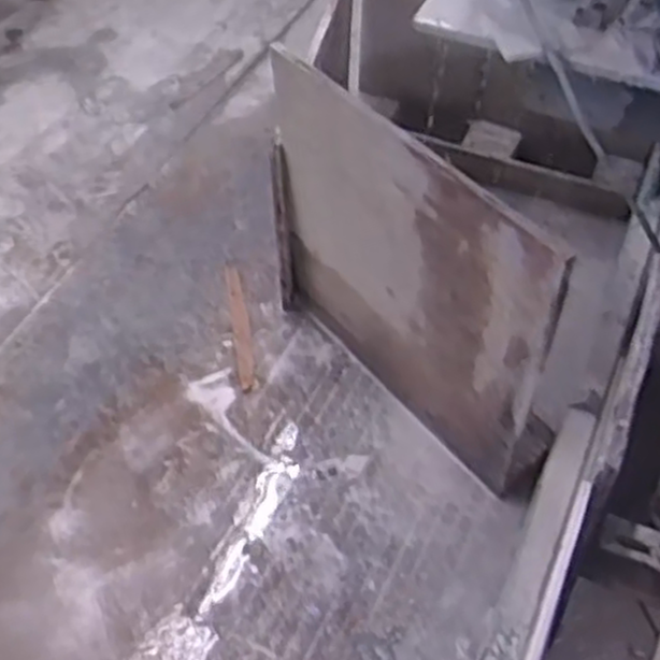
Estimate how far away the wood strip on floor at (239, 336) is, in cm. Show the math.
Opposite edges: (232, 265), (247, 392)
Real span ≈ 25.2 cm
Span in pixels = √((247 − 232)² + (392 − 265)²) = 128 px
Focal length ≈ 840 px
Depth = focal length × real span / span in pixels = 840 × 25.2 / 128 = 165.4 cm
